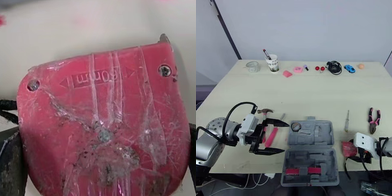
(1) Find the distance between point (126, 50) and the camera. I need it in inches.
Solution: roughly 4 in
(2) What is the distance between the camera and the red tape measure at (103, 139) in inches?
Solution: roughly 3 in
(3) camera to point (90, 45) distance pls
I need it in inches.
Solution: roughly 5 in
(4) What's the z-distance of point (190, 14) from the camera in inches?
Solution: roughly 5 in
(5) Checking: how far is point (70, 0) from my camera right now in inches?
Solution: roughly 5 in
